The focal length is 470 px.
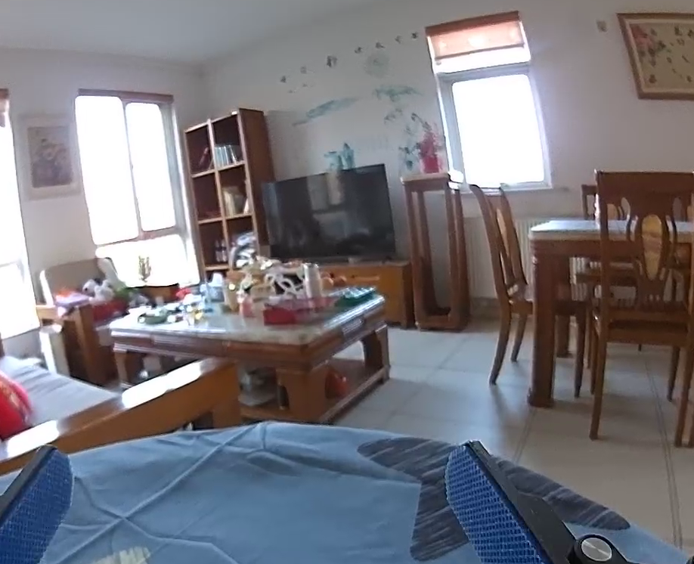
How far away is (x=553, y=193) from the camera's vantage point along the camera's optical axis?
3503 millimetres

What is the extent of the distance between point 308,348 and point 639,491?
4.838 ft

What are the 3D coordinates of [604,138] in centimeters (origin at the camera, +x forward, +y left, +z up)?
(322.7, -209.7, 115.7)

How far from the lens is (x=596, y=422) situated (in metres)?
1.758

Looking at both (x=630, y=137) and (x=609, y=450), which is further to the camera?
(x=630, y=137)

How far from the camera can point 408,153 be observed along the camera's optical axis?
404.5cm

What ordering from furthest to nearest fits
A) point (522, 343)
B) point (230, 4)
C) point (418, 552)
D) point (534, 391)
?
point (230, 4) > point (522, 343) > point (534, 391) > point (418, 552)

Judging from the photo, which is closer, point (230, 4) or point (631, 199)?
point (631, 199)

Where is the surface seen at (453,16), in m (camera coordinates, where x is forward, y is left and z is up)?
(3.607, -1.044, 2.330)

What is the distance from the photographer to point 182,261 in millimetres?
4694

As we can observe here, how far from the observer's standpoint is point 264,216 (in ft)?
14.645

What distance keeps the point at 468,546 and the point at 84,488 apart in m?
0.316

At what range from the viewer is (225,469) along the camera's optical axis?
0.372m

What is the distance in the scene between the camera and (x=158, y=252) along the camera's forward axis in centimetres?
441.5

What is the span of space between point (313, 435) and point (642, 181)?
1624mm

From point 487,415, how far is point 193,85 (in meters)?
4.677

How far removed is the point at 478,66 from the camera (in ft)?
11.929

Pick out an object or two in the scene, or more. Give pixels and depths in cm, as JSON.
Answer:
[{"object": "cluttered coffee table", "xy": [253, 327], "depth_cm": 217.1}]
